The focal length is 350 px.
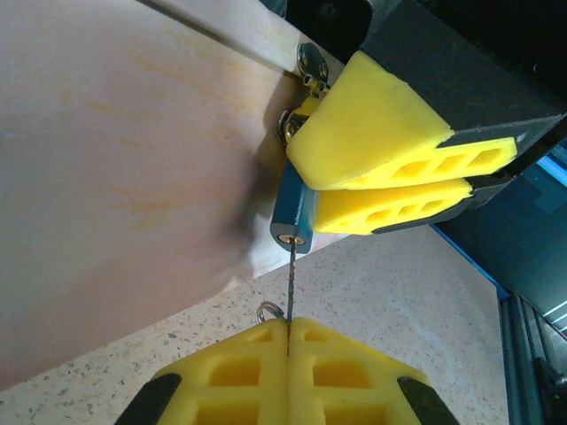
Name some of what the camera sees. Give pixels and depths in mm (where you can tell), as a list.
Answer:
- blue-grey padlock [293, 212]: 93 mm
- thin dark key [291, 278]
- small wire ring [270, 308]
- pink tin [133, 159]

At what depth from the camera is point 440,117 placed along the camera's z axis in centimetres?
8.5

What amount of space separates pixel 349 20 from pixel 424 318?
0.34 metres

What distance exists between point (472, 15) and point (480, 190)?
6.0cm

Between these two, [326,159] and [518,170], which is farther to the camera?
[518,170]

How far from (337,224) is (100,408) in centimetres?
13.8

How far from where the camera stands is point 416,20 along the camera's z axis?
10.5 centimetres

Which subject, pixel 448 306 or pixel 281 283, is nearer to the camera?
pixel 281 283

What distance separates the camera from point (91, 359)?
6.57 inches

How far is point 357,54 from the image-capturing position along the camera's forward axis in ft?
0.31

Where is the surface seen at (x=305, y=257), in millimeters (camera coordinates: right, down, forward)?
(21, 44, 339)

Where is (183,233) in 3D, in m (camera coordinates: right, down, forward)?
(-0.027, 0.006, 0.094)

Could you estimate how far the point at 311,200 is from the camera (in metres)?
0.10

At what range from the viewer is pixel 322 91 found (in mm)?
113

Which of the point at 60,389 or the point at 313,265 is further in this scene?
the point at 313,265

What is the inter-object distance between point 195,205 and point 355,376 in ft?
0.19

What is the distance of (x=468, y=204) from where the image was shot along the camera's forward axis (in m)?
0.13

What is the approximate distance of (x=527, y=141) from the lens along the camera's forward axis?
98 mm
